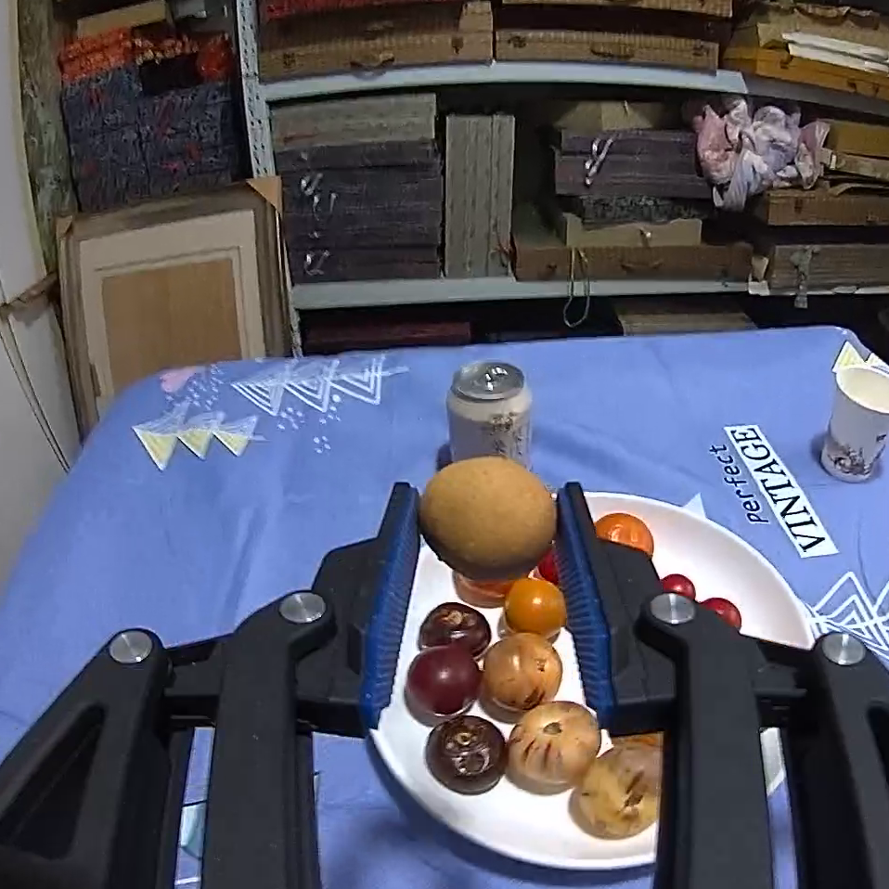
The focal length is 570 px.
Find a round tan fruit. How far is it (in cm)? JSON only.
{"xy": [489, 516], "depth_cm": 11.2}
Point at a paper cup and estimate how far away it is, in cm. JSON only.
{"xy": [864, 433], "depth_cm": 39.9}
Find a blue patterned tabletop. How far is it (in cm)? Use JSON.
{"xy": [232, 548], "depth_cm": 39.0}
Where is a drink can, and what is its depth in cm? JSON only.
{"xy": [489, 411], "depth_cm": 41.5}
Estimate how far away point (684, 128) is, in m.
1.326
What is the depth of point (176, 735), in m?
0.063
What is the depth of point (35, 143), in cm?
109.0
